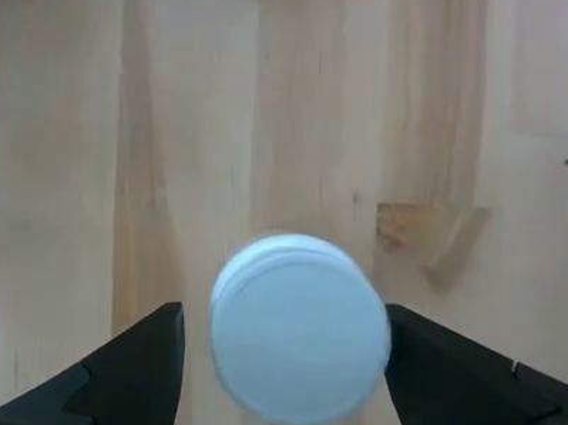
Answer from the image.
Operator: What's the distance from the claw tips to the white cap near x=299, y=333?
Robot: 0.6 cm
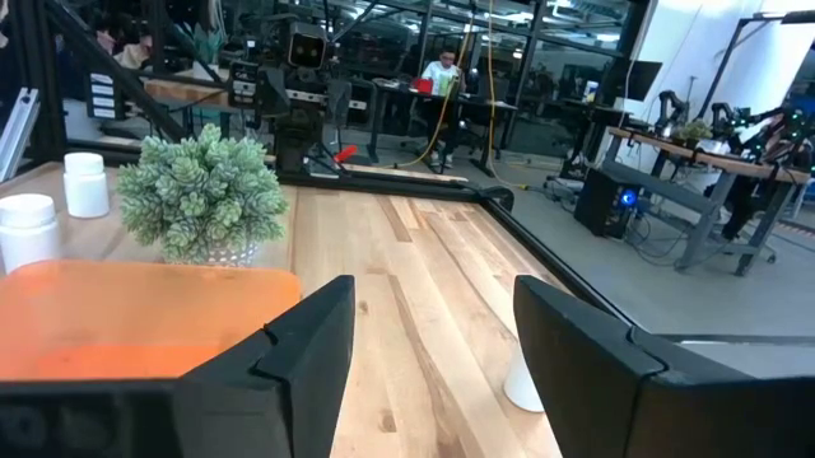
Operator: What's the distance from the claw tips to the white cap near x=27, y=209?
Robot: 41.0 cm
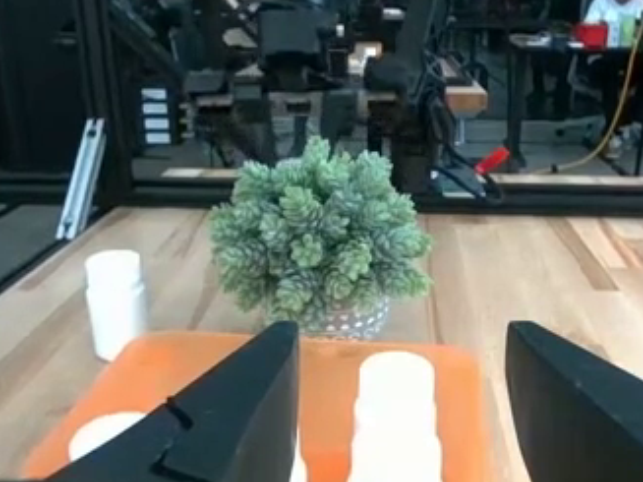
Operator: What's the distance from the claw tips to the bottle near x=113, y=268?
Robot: 37.0 cm
